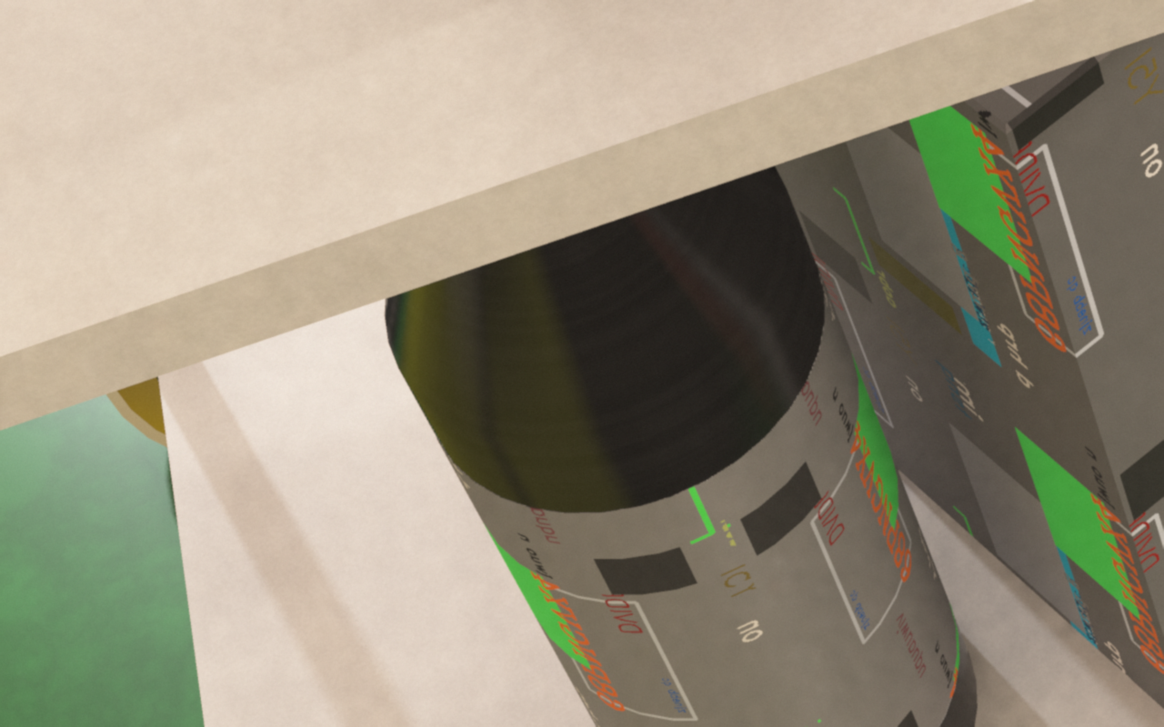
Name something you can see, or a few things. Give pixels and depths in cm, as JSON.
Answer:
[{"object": "bottle", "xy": [689, 472], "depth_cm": 52.0}]

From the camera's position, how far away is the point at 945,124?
501 millimetres

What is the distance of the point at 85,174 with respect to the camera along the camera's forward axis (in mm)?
463

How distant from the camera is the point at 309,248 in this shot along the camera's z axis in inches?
17.48

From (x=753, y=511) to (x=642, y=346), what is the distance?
4.0cm

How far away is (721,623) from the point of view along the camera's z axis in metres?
0.548

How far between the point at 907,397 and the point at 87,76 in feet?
0.616

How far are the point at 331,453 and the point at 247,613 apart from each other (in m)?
0.037

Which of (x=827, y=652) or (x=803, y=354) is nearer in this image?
(x=803, y=354)

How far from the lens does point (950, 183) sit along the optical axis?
0.516 m

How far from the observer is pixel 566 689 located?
643 millimetres

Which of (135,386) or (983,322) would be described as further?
(135,386)

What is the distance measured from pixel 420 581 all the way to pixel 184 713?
11.30 inches

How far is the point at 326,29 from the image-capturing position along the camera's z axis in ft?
1.530

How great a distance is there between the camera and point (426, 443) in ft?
2.254

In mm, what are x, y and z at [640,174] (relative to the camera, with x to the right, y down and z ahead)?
(7, -23, 444)

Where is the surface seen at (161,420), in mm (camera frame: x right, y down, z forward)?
(-113, 15, 976)
